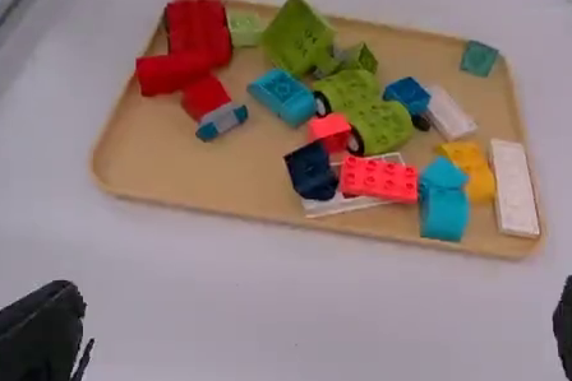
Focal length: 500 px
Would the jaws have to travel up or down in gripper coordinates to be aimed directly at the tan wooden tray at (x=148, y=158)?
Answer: Down.
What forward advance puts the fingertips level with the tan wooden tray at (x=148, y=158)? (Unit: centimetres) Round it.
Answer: Around 29 cm.
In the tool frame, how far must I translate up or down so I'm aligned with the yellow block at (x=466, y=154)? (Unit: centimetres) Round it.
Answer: 15 cm down.
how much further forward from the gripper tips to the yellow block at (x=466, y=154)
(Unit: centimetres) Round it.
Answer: Around 32 cm.
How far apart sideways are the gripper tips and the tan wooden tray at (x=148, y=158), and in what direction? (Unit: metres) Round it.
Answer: 0.15 m left.
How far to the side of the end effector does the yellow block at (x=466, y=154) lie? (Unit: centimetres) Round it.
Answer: 13 cm right.
